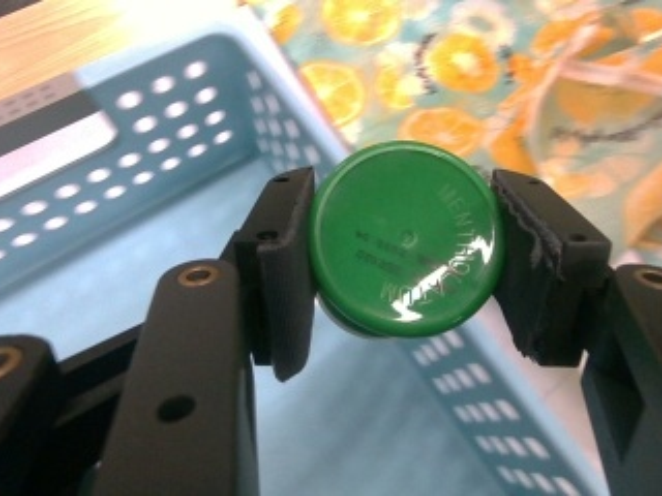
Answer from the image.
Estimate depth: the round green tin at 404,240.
The round green tin at 404,240 appears at a camera distance of 8.1 centimeters.
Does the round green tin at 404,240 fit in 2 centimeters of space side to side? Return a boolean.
False
